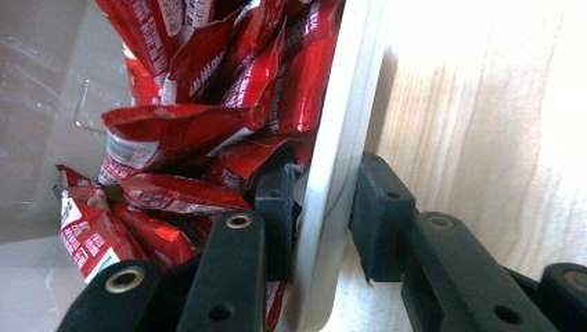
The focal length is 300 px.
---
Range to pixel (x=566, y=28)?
98 mm
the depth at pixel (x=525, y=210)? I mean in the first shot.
99 mm
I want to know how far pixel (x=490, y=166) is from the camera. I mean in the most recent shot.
107 mm
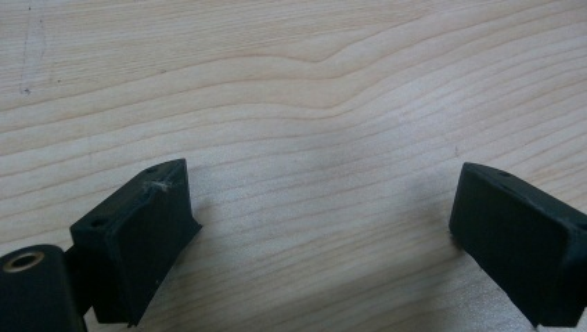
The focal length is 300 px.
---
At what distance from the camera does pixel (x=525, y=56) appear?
134 mm
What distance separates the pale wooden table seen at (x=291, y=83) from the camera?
127 mm
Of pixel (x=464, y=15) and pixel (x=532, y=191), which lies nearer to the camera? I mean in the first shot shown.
pixel (x=532, y=191)
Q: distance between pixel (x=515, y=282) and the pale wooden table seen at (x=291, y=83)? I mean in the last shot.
100 mm
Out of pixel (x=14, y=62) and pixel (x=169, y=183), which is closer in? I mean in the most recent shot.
pixel (x=169, y=183)
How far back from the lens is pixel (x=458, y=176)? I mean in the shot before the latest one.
113 mm
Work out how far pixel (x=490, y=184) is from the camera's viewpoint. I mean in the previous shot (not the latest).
106 mm
